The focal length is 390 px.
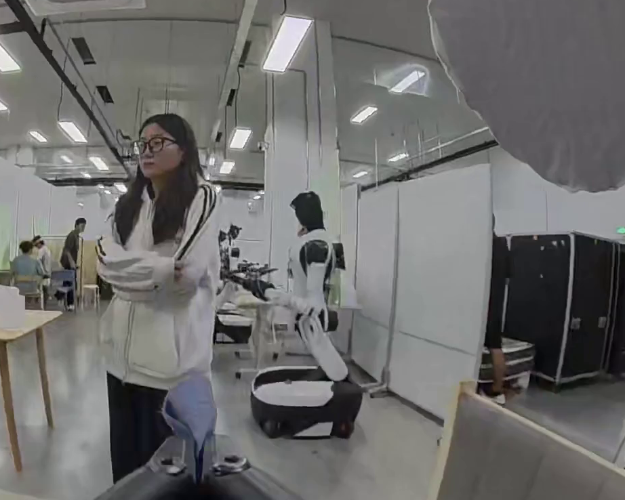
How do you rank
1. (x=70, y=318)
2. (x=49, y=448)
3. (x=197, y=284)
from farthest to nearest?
(x=70, y=318) > (x=49, y=448) > (x=197, y=284)

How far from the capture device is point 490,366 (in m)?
3.243

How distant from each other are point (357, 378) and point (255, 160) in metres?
4.963

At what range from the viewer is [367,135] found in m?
7.787

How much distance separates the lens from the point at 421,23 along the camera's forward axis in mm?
5646

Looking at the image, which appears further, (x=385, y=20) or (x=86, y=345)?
(x=385, y=20)

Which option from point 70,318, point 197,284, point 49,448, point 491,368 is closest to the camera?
point 197,284

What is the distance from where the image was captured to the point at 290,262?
8.368 feet

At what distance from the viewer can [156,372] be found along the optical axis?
102.6 centimetres

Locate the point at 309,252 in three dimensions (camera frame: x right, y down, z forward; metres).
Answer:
(-0.017, 0.013, 2.291)

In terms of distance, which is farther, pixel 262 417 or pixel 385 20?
pixel 385 20

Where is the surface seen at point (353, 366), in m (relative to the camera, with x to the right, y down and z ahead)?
(0.469, 1.204, 3.983)

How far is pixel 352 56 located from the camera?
6559mm

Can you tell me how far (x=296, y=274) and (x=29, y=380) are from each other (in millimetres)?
2518

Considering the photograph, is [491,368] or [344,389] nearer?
[344,389]

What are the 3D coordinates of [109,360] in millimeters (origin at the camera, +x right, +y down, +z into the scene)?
(-634, 356, 1067)

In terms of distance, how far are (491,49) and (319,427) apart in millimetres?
2154

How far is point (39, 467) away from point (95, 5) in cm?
348.5

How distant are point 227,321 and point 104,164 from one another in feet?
14.556

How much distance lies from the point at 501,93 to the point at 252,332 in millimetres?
4127

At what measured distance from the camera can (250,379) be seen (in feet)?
11.218

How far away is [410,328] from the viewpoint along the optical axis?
3.076 m

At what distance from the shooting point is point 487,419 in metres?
0.829
